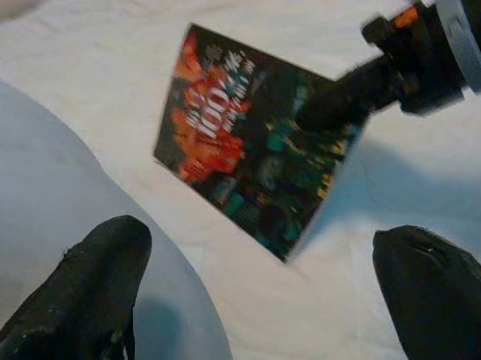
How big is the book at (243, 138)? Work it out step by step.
Actual size ≈ 14.6 cm
Edge pixels: (210, 202), (284, 61)
Size in pixels = √((284 − 210)² + (202 − 61)²) = 159 px
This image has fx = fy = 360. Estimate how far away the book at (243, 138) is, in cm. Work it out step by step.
Distance from the camera = focal length × actual size ÷ size in pixels = 360 × 14.6 ÷ 159 = 33.1 cm
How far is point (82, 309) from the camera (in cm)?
6.4
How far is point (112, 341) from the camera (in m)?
0.076
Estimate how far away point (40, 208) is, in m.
0.146
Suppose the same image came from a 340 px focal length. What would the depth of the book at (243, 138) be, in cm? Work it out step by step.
Distance from the camera = focal length × actual size ÷ size in pixels = 340 × 14.6 ÷ 159 = 31.2 cm
